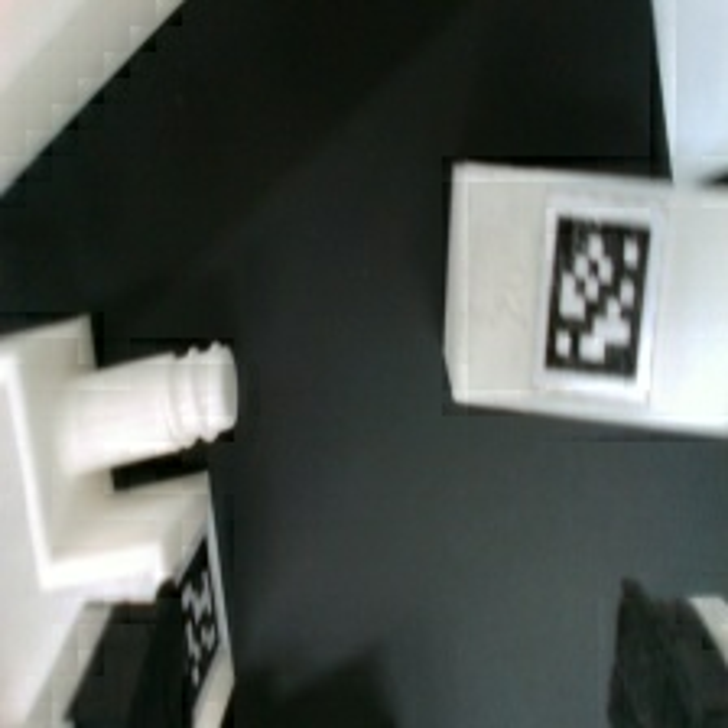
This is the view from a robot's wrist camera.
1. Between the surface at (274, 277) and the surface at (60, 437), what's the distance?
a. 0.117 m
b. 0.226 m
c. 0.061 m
c
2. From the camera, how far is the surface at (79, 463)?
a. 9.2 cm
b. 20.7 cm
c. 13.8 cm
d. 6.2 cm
c
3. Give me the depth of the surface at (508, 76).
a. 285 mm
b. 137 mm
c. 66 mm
b
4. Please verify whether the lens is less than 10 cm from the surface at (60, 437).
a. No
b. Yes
a
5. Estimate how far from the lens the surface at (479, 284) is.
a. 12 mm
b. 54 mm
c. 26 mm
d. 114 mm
d
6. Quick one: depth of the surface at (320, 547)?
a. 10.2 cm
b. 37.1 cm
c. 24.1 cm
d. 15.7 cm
d
